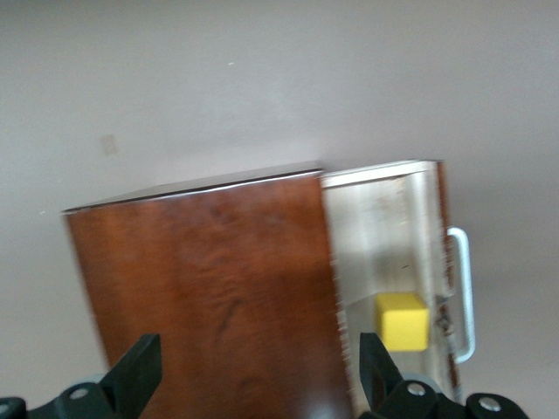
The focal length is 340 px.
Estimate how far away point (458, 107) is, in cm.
48.2
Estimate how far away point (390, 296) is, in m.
0.41
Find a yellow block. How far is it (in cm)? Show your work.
Location: (403, 314)
Edge pixels: (402, 292), (402, 351)
Apparent size = 351 - 292 = 59 px
Physical size ~ 6.5 cm
Distance from the camera = focal length * physical size / apparent size = 340 * 6.5 / 59 = 37.5 cm
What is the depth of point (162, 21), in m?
0.49
